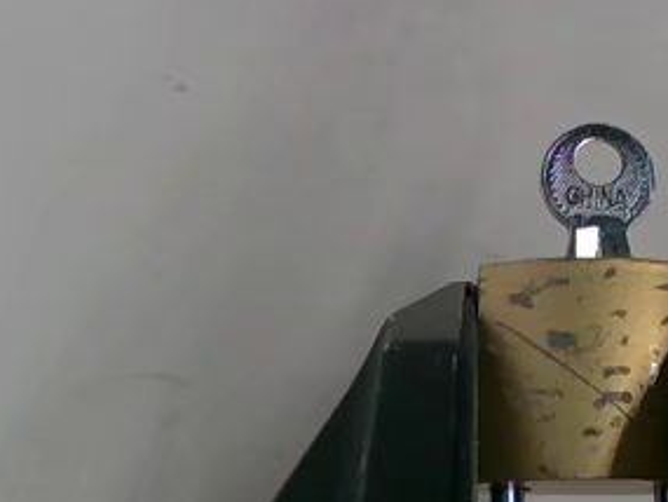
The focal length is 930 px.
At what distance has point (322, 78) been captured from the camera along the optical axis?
0.557ft

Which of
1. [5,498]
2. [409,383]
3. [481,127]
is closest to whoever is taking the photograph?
[409,383]

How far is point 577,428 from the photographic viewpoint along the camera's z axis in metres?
0.089

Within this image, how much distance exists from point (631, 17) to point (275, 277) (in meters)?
0.089

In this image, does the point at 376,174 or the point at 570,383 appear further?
the point at 376,174

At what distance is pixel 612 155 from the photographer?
0.383 feet

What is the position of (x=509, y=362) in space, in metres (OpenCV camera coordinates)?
(0.018, 0.011, 0.094)

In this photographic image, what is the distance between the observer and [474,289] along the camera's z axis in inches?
4.04

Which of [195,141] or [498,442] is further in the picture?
[195,141]

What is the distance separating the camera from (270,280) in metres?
0.156

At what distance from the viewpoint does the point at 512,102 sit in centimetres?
17.1

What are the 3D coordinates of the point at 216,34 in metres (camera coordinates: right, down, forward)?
(-0.020, -0.039, 0.171)

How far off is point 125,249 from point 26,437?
3.2 centimetres

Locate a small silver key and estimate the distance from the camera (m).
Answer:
(594, 191), 0.107 m

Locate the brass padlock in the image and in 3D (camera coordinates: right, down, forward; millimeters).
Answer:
(584, 374), at (25, 12, 90)

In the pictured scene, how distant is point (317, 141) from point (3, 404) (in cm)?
6.5

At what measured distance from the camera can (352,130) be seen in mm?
167

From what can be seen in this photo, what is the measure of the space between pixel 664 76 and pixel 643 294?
9.8 cm

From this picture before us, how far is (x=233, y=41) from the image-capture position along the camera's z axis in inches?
6.73
